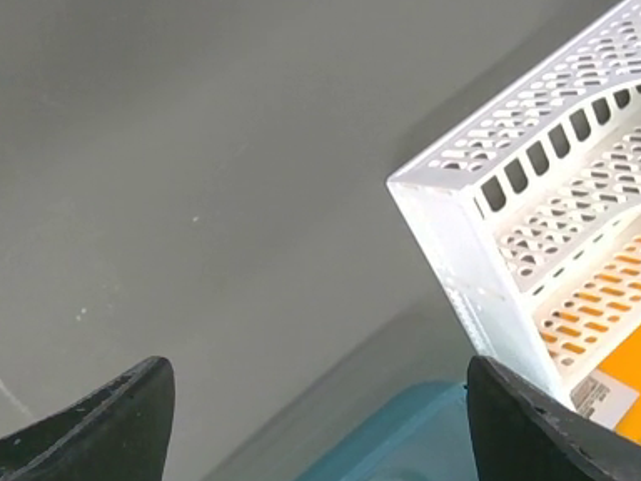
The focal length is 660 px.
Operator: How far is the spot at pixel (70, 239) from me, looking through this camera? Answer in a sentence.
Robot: From where the picture was taken, the spot at pixel (70, 239) is about 14.6 in away.
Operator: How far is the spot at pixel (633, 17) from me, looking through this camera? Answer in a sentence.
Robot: From where the picture was taken, the spot at pixel (633, 17) is about 18.5 in away.
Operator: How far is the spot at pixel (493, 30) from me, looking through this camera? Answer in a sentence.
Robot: From where the picture was taken, the spot at pixel (493, 30) is about 18.2 in away.
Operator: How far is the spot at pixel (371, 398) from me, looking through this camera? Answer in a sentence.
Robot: From where the picture was taken, the spot at pixel (371, 398) is about 18.4 in away.
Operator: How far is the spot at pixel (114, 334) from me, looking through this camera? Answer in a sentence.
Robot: From where the picture was taken, the spot at pixel (114, 334) is about 15.2 in away.
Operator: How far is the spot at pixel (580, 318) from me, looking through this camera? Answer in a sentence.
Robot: From where the picture was taken, the spot at pixel (580, 318) is about 18.8 in away.
